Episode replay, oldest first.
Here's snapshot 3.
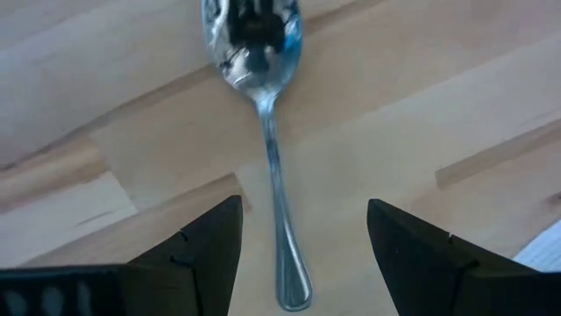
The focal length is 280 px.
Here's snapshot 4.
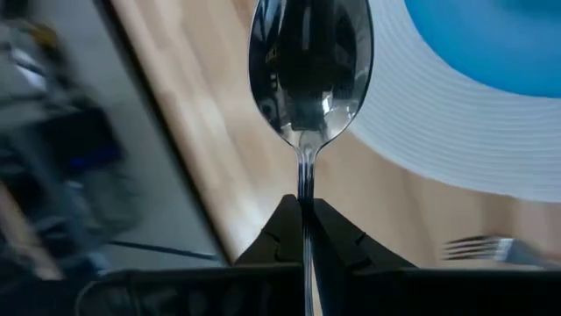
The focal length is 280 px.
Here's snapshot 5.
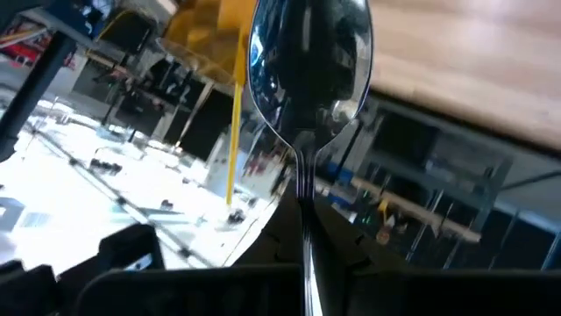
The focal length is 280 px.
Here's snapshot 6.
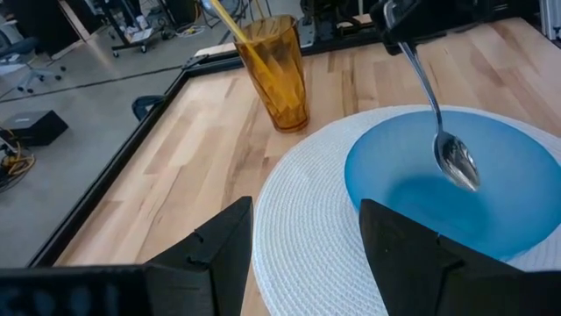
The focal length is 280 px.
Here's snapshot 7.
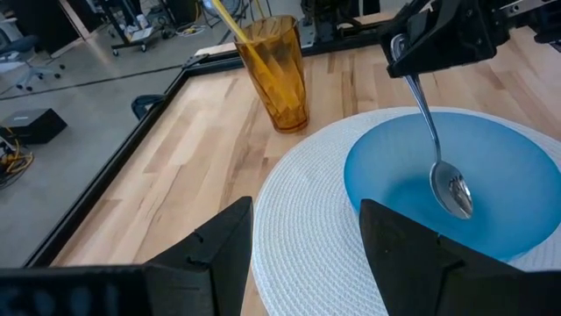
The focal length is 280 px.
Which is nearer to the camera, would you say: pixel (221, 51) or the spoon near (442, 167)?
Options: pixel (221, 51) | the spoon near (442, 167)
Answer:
the spoon near (442, 167)
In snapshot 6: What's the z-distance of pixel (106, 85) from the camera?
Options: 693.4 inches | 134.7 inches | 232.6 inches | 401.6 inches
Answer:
134.7 inches
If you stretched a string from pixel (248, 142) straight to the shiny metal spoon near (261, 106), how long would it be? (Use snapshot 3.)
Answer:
0.8 inches
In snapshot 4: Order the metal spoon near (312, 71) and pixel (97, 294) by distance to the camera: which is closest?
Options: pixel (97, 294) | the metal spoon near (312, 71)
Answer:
pixel (97, 294)
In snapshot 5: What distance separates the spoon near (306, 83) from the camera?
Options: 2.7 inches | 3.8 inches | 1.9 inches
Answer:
3.8 inches
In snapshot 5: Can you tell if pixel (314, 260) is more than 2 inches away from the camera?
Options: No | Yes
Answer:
Yes
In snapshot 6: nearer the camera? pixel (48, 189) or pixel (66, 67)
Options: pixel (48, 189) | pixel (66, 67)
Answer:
pixel (48, 189)
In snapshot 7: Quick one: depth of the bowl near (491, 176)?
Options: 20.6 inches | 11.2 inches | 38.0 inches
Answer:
11.2 inches
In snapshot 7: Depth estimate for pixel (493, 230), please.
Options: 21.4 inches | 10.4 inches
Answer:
10.4 inches
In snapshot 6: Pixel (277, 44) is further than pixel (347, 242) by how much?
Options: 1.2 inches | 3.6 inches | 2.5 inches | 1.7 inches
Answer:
2.5 inches
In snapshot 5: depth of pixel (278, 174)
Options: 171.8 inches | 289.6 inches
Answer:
171.8 inches
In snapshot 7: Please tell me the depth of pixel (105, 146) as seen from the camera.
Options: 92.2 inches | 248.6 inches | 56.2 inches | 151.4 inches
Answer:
92.2 inches
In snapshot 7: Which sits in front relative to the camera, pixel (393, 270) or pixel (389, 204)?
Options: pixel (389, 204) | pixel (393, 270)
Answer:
pixel (393, 270)
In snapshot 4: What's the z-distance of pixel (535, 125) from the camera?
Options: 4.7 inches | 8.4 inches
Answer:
8.4 inches
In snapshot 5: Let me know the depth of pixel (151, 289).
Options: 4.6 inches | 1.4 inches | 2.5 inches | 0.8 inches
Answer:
1.4 inches
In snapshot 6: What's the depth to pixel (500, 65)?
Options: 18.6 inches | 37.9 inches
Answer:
18.6 inches
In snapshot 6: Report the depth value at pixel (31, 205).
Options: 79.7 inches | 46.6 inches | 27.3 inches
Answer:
79.7 inches
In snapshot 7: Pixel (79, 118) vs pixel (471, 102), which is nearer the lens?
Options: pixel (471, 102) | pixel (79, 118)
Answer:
pixel (471, 102)
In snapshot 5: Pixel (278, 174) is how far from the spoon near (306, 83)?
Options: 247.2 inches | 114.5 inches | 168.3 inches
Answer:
168.3 inches
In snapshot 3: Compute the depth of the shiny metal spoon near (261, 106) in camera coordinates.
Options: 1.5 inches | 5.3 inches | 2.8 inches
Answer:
5.3 inches
